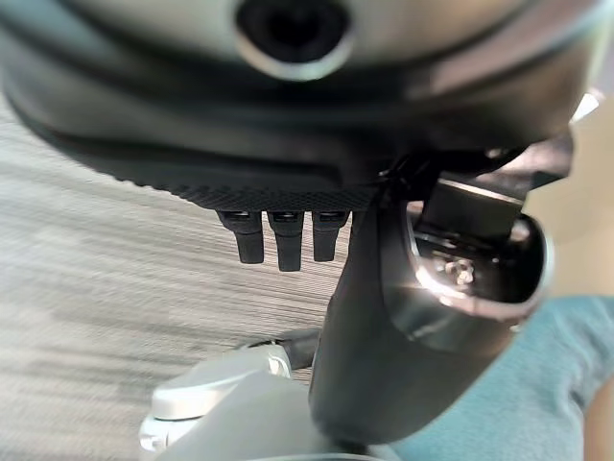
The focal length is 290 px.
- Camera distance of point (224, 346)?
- 55.9 cm
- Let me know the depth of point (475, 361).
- 6.8 cm
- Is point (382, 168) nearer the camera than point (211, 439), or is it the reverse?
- point (382, 168)
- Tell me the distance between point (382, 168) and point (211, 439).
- 13.9 cm
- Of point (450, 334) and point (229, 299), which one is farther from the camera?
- point (229, 299)
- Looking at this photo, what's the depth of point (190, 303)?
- 55.8 cm
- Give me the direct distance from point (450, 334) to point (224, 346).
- 56.8 cm
